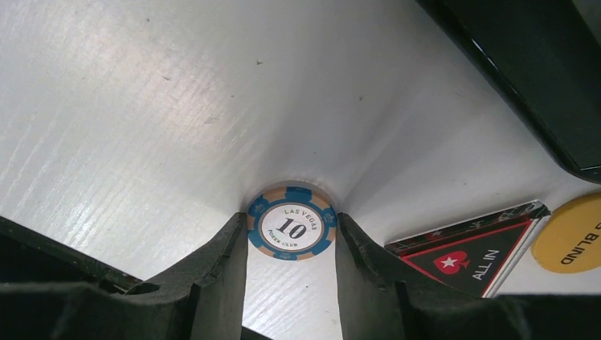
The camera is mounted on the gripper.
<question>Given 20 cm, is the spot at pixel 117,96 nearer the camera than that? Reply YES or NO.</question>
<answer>YES</answer>
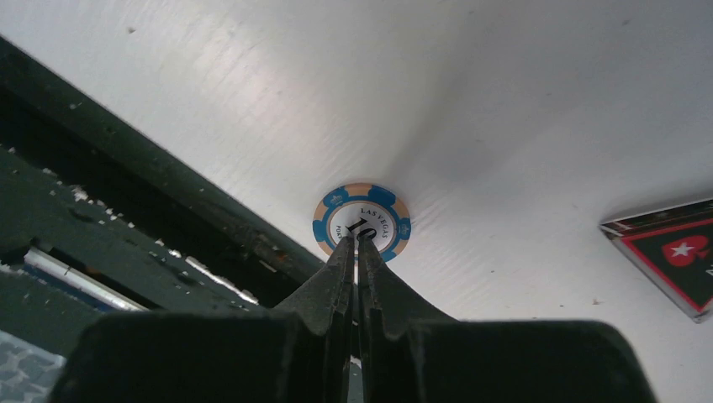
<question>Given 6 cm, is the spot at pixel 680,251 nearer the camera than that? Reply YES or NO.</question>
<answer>NO</answer>
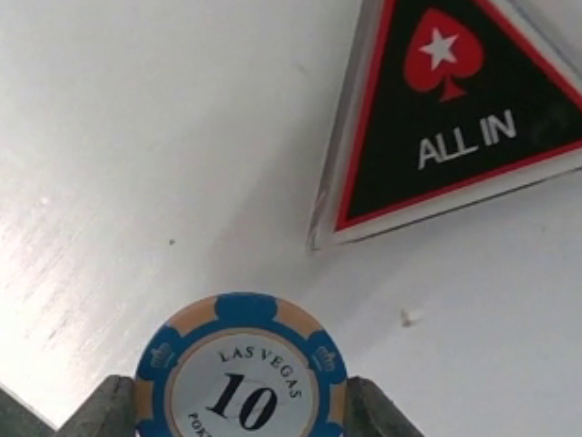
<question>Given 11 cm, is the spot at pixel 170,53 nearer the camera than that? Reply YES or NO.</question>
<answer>NO</answer>
